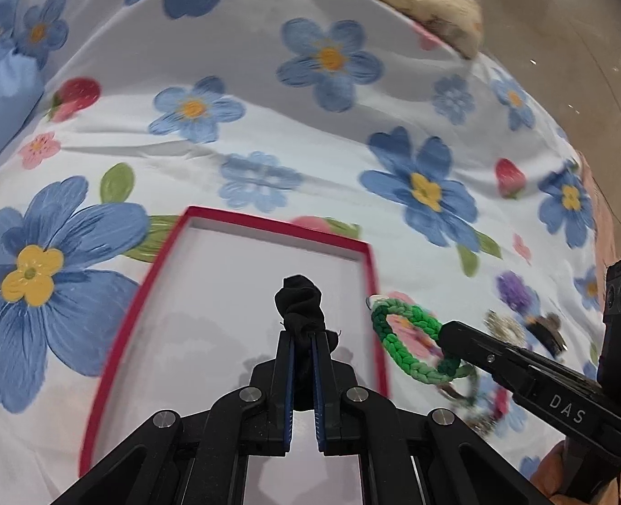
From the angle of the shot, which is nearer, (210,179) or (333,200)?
(210,179)

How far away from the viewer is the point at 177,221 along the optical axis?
0.874 feet

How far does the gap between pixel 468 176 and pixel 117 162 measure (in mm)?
662

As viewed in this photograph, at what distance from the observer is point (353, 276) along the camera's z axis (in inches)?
12.40

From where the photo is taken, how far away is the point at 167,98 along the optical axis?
0.351 m

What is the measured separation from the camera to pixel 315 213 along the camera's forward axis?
1.189 ft

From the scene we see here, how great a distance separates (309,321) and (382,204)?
328mm

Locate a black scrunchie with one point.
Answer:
[299,300]

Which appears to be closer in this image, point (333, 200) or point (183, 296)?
point (183, 296)

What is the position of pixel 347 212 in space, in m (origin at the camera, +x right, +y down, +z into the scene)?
(0.051, -0.055, 0.379)

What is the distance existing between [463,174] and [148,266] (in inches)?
23.97

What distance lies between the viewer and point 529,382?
0.094m

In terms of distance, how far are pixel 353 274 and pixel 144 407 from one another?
0.251 metres

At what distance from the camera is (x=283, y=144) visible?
0.408 m

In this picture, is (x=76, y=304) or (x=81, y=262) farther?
(x=81, y=262)

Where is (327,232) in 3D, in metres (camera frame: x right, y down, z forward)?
(0.019, -0.022, 0.317)

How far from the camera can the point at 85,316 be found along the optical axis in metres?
0.179

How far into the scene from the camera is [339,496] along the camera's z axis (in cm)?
14.7
